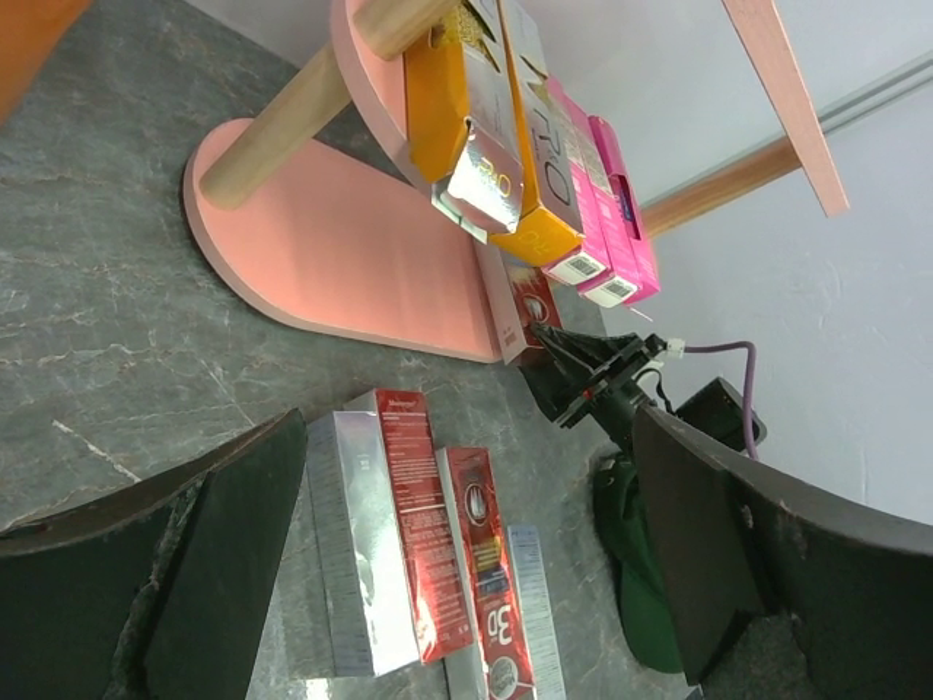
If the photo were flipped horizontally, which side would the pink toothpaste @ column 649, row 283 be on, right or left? left
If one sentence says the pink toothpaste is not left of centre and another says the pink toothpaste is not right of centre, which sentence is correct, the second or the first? the first
